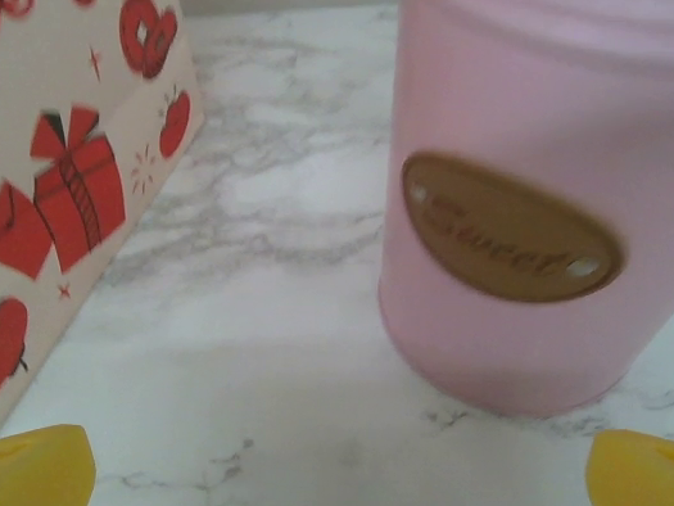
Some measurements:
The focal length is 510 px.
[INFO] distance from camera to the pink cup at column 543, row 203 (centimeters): 11
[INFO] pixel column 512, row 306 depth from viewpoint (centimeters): 13
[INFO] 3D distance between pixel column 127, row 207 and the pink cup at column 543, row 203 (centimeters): 19
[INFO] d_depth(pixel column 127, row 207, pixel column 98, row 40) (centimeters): 4
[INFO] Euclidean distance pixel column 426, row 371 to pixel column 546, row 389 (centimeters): 4
